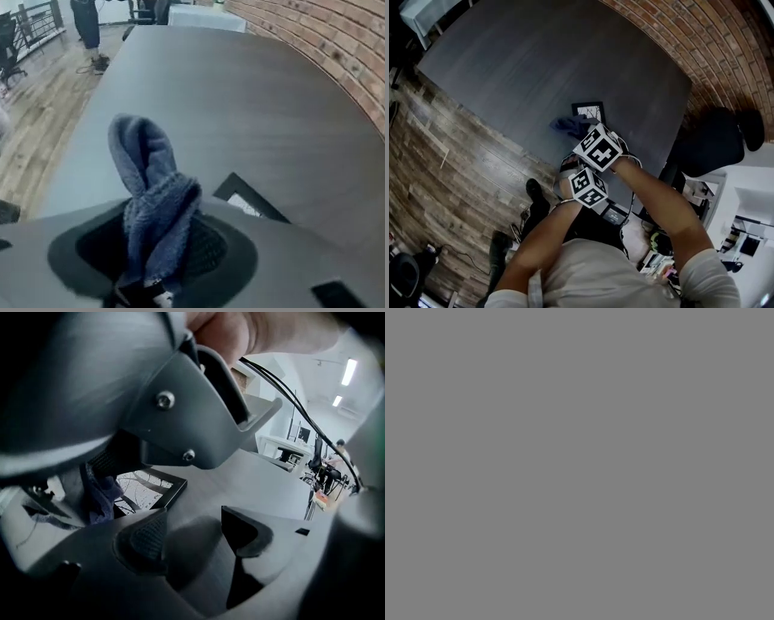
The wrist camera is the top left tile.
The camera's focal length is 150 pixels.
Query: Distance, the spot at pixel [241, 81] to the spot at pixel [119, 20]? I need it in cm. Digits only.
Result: 447.1
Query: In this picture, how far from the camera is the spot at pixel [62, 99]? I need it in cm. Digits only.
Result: 114.6
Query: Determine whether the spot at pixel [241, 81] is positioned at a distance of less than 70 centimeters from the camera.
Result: Yes
